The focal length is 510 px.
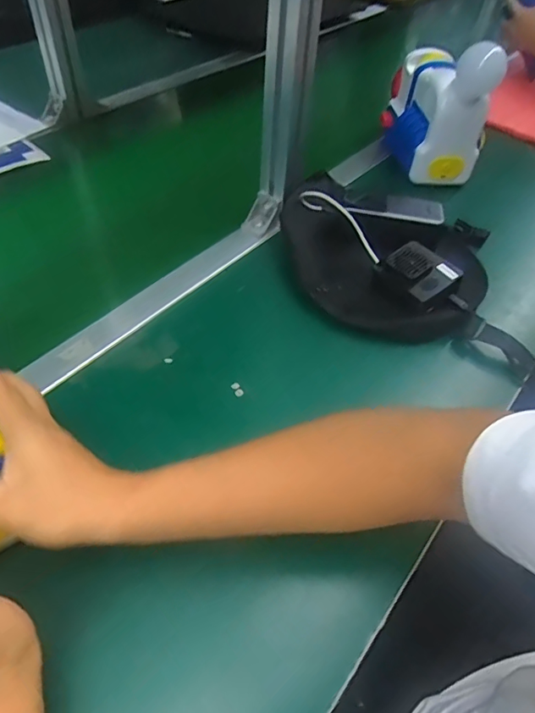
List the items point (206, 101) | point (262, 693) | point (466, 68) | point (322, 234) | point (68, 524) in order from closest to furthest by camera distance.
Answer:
point (68, 524) < point (262, 693) < point (322, 234) < point (466, 68) < point (206, 101)

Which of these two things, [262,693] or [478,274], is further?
[478,274]

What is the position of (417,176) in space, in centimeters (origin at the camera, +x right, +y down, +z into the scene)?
(21.5, -25.7, 72.3)

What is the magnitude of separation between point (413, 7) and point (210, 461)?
6.230 ft

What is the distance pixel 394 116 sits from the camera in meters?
0.788

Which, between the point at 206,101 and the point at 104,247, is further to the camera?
the point at 206,101

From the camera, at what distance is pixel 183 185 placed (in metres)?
1.281

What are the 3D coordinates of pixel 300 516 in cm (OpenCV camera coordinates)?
(2.2, 11.0, 34.8)

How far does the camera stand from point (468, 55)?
654 millimetres

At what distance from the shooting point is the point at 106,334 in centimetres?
53.0

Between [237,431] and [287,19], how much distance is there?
414 mm

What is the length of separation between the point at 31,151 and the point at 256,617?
71.2cm

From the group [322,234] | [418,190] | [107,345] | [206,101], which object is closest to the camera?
[107,345]

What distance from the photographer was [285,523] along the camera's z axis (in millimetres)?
350

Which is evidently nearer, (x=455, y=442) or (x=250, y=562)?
(x=455, y=442)

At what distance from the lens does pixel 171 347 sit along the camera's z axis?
52.0cm

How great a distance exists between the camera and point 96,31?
4.857 ft

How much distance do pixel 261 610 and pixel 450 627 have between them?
0.580 feet

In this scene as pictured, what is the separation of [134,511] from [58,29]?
0.738 m

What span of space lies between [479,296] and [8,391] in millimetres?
498

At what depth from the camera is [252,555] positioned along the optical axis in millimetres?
392

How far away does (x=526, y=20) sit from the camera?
1017mm

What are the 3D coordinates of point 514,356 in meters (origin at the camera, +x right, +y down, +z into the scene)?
(0.255, 0.000, 0.522)
